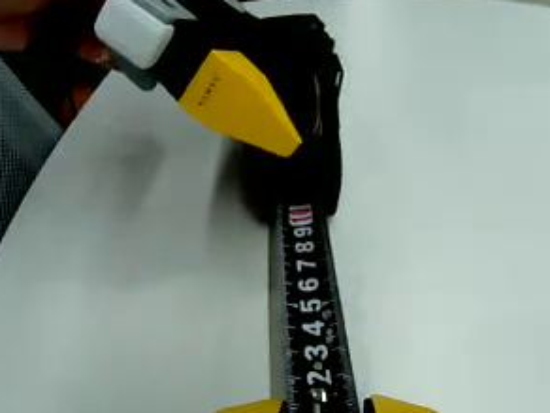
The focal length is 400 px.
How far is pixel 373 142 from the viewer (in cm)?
23.7

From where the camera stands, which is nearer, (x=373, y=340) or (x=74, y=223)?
(x=373, y=340)

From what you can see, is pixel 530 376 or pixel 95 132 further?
pixel 95 132

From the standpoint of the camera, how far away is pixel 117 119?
0.31 m

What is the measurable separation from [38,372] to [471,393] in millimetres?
190

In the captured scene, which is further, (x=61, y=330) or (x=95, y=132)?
(x=95, y=132)

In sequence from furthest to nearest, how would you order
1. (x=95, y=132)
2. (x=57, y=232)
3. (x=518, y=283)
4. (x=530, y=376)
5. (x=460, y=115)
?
(x=95, y=132) → (x=460, y=115) → (x=57, y=232) → (x=518, y=283) → (x=530, y=376)

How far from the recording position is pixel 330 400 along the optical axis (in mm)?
111

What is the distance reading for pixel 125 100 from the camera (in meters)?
0.33

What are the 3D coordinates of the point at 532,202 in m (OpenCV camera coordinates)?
(0.142, -0.002, 0.188)

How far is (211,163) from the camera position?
24.4 centimetres

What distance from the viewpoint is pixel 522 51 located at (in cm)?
31.5

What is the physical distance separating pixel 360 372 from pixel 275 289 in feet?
0.18

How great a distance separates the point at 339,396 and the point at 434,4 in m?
0.46

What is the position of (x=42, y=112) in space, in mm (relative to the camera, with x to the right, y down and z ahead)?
(-212, -82, 309)

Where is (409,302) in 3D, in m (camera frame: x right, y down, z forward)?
(0.057, 0.042, 0.161)

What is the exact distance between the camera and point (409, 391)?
0.441 feet

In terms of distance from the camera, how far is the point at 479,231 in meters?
0.18

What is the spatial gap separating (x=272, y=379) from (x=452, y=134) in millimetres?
185

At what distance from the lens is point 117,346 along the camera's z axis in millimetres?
162

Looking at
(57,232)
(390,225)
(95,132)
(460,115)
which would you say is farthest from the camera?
(95,132)

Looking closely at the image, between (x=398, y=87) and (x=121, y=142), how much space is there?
0.686 ft

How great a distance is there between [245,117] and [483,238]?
0.13m
